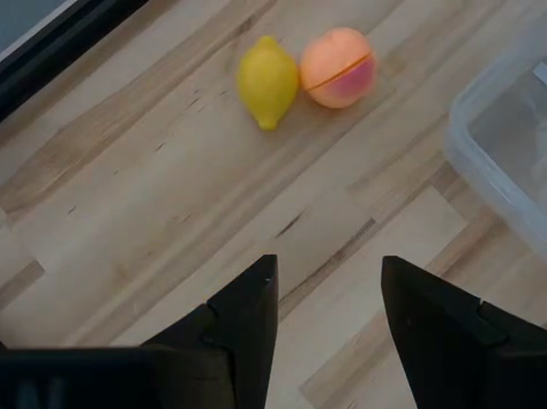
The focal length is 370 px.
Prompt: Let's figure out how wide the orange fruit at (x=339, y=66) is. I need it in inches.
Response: Looks like 2 in.

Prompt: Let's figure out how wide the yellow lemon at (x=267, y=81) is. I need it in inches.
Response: Looks like 2 in.

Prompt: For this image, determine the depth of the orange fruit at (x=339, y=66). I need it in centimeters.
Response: Approximately 24 cm.

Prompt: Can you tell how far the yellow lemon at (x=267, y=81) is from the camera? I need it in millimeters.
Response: About 247 mm.

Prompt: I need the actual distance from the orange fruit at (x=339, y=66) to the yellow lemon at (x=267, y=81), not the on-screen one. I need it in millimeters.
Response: They're about 48 mm apart.

